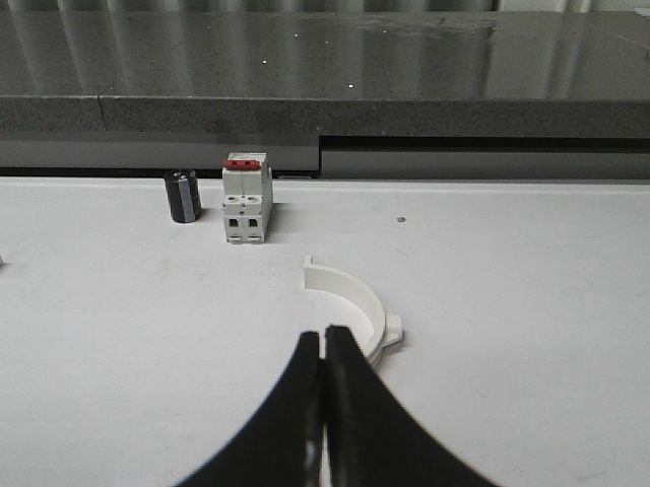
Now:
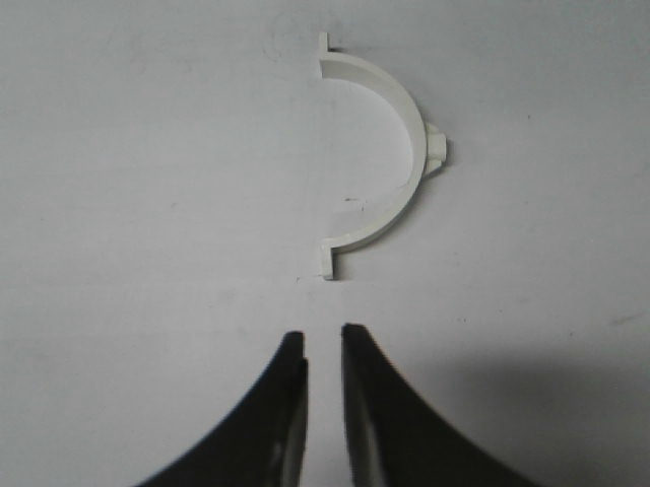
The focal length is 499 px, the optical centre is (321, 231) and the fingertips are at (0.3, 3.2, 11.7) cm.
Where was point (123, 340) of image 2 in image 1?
[68, 471]
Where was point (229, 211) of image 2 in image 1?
[207, 368]
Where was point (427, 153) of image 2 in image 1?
[386, 326]
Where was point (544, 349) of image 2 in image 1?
out of view
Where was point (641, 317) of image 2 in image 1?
[603, 474]
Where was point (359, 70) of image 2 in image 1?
[335, 276]
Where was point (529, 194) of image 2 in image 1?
[475, 370]
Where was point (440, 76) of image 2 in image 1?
[397, 293]
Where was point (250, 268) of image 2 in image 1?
[215, 414]
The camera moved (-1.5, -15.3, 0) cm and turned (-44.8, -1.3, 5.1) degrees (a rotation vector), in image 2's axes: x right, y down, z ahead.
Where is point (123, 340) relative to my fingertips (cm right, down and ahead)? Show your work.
Match in image 1: (68, 471)
Lens distortion: small
Corrected for the turn = (68, 471) rotated by (44.8, 1.3, -5.1) degrees = (100, 78)
Shift in y = 78 - 340 = -262 px
Pixels from centre = 78 - 231 = -153 px
Depth = (focal length * move down - pixels from centre * move ahead) / shift = (499 * (-15.3) - (-153) * 0) / (-262) = (-7634.7 - 0) / (-262) = -7634.7 / (-262) = 29.1 cm
Right of the camera = (x - centre x) * depth / focal length = (123 - 321) * 29.1 / 499 = -11.5 cm
Down from the camera = (y - centre y) * depth / focal length = (340 - 231) * 29.1 / 499 = 6.4 cm
From the fingertips = (right, down, depth) - fingertips = (-11.5, 6.4, 29.1) - (0.3, 3.2, 11.7) = (-11.8, 3.2, 17.4) cm
Between the fingers? no
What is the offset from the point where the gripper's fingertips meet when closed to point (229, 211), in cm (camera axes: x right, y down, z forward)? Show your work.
Match in image 1: (207, 368)
Lens distortion: small
Corrected for the turn = (207, 368) rotated by (44.8, 1.3, -5.1) degrees = (203, -39)
Shift in y = -39 - 211 = -250 px
Pixels from centre = -39 - 231 = -270 px
Depth = (focal length * move down - pixels from centre * move ahead) / shift = (499 * (-15.3) - (-270) * 0) / (-250) = (-7634.7 - 0) / (-250) = -7634.7 / (-250) = 30.5 cm
Right of the camera = (x - centre x) * depth / focal length = (229 - 321) * 30.5 / 499 = -5.6 cm
Down from the camera = (y - centre y) * depth / focal length = (211 - 231) * 30.5 / 499 = -1.2 cm
From the fingertips = (right, down, depth) - fingertips = (-5.6, -1.2, 30.5) - (0.3, 3.2, 11.7) = (-5.9, -4.4, 18.8) cm
Between the fingers? no
